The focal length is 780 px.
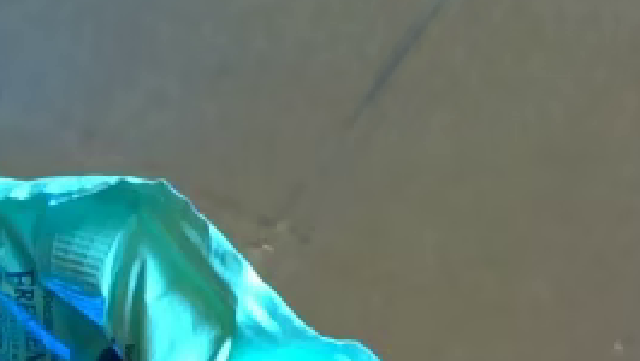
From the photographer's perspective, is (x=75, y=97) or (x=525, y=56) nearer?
(x=75, y=97)

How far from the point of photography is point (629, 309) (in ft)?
1.137

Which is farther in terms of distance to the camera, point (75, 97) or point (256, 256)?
point (256, 256)

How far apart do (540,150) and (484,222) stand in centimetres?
3.2

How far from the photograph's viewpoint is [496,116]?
25.7cm

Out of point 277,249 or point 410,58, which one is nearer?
point 410,58

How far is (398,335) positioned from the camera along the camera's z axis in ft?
1.000

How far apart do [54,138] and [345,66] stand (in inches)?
3.30

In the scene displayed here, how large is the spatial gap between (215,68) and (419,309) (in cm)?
13.6

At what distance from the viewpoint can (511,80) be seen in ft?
0.819

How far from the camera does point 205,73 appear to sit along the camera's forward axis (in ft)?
0.681

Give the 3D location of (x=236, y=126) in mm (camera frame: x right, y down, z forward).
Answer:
(-24, -16, 222)

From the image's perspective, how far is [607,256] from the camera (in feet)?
1.051

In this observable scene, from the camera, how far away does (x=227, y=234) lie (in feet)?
0.806

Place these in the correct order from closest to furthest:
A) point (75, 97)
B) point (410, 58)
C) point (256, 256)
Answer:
point (75, 97) < point (410, 58) < point (256, 256)

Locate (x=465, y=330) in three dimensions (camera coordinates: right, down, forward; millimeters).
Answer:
(54, 57, 318)

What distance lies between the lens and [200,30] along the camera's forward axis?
0.199m

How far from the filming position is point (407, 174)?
258mm

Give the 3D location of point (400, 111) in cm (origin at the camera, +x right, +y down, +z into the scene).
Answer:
(2.3, -2.1, 24.1)

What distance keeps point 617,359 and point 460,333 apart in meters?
0.089

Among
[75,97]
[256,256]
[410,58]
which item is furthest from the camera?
[256,256]

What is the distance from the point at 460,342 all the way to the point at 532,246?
0.049 m

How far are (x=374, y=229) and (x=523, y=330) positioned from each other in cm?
9.8
